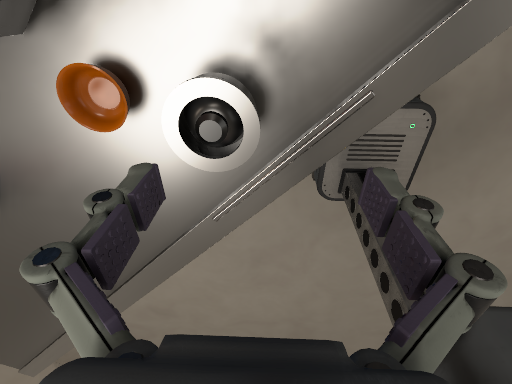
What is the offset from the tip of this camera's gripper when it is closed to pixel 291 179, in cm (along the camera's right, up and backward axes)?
(5.7, 1.6, -30.0)

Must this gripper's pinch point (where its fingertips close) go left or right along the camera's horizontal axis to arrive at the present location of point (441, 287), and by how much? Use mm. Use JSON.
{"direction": "right", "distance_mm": 50}

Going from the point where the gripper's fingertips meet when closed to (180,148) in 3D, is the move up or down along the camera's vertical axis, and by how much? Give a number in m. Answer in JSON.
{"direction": "up", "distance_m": 0.051}

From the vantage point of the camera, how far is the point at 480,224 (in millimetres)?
1604

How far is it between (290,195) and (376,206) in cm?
141.5

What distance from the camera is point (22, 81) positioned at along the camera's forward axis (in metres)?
0.371

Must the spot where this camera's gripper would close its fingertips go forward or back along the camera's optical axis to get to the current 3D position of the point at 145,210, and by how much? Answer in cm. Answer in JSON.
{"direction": "back", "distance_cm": 1.8}

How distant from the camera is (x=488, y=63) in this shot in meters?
1.088

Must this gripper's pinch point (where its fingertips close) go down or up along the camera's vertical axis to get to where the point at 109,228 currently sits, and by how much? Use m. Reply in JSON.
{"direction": "down", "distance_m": 0.019}

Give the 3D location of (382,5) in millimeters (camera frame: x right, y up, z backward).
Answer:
(148, 218, -305)

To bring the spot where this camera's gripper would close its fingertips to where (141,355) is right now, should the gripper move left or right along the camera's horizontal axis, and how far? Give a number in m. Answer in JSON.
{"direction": "left", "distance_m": 0.028}

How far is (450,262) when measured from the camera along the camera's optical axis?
3.20 inches

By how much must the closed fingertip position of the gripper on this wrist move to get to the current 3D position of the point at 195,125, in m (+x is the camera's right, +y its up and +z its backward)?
(-0.076, 0.076, -0.177)

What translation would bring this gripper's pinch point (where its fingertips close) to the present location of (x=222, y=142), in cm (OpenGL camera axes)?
(-4.7, 6.0, -20.2)

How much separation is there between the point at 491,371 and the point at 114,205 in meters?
0.527

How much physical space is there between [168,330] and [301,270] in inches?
60.70

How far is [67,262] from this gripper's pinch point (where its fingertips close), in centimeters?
8.9

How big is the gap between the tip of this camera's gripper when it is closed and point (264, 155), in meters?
0.291

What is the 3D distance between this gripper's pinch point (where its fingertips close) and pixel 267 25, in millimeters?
269

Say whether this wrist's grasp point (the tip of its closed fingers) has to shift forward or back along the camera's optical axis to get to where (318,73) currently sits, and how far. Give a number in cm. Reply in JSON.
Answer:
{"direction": "forward", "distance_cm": 21.0}
